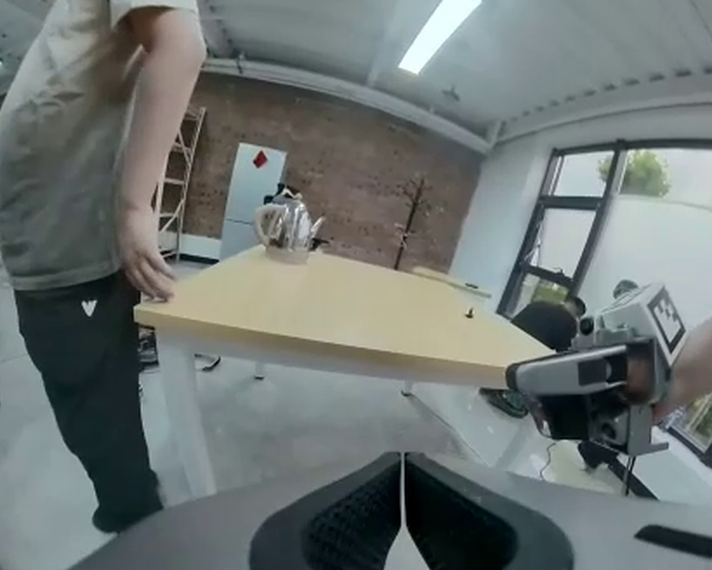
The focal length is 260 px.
[INFO] deeper object, pixel 344,254 vs pixel 289,230: Pixel 344,254.
[INFO] camera depth of pixel 360,244: 11.7 ft.
[INFO] depth to pixel 171,176: 9.9 ft.
[INFO] real distance pixel 264,259 to pixel 329,141: 9.5 ft.
[INFO] pixel 264,259 depth: 2.9 ft.
